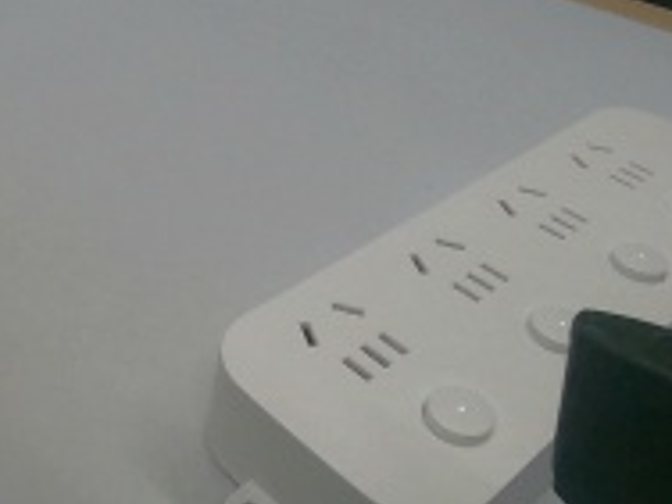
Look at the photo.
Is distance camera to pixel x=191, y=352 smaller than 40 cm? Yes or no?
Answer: yes
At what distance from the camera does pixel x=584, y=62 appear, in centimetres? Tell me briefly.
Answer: Roughly 39.8 cm from the viewpoint.
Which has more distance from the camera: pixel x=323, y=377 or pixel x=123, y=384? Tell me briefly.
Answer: Pixel x=123, y=384 sits farther back.
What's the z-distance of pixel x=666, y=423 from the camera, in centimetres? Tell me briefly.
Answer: Close to 8.6 cm.
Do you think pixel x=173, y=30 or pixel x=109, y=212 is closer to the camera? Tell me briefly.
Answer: Pixel x=109, y=212 is closer to the camera.
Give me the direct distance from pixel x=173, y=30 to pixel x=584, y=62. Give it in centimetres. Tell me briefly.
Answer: Approximately 19.3 cm.
